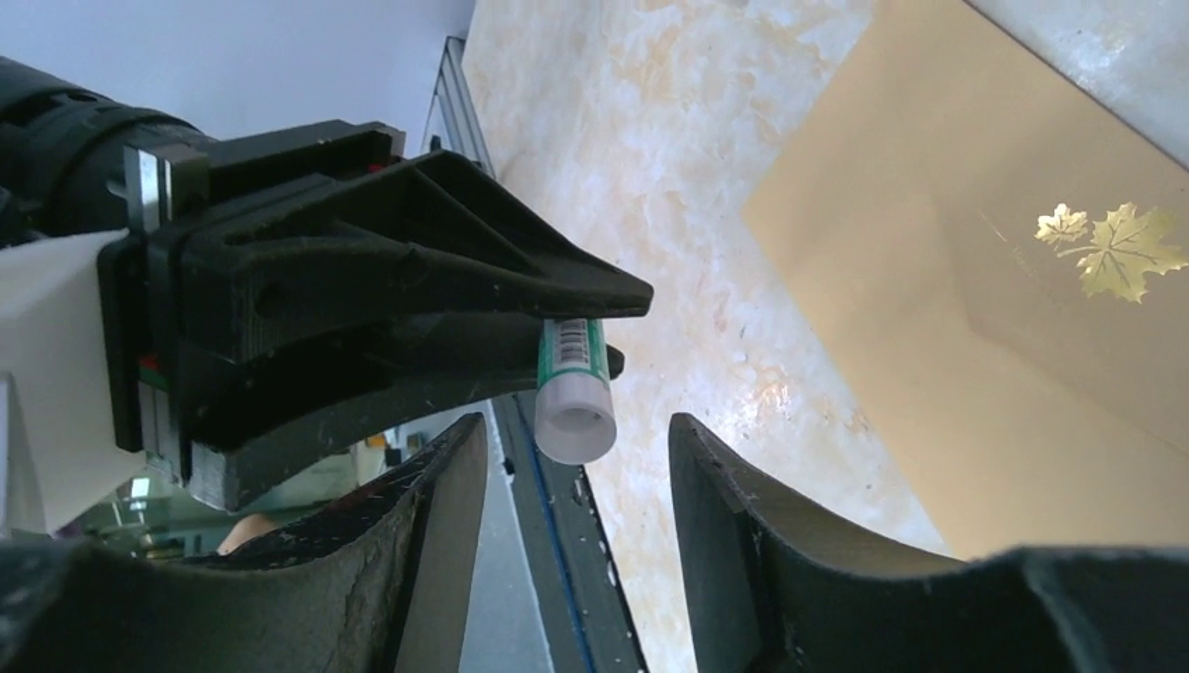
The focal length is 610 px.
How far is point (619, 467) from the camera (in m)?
0.372
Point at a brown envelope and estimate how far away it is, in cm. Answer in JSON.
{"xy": [1013, 368], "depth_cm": 17.3}
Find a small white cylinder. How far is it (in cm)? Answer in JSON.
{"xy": [575, 414], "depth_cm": 14.2}
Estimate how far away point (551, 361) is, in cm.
15.9
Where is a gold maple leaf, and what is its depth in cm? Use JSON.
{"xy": [1063, 225], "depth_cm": 16.2}
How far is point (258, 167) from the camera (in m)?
0.133
